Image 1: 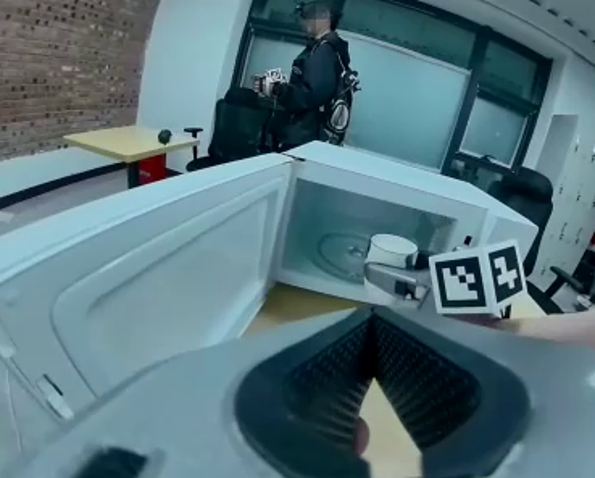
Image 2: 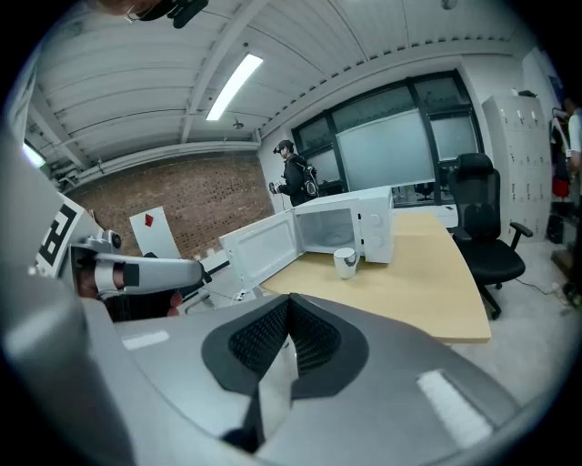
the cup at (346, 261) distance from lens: 0.4 m
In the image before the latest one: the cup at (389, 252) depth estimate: 0.3 m
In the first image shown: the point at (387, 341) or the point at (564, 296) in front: The point at (387, 341)
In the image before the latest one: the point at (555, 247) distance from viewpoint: 1.7 m
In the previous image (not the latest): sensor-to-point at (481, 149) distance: 2.2 m
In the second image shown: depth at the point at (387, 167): 2.0 m
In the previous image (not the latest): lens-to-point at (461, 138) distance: 2.1 m
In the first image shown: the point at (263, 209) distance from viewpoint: 0.3 m
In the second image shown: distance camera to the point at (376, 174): 2.2 m
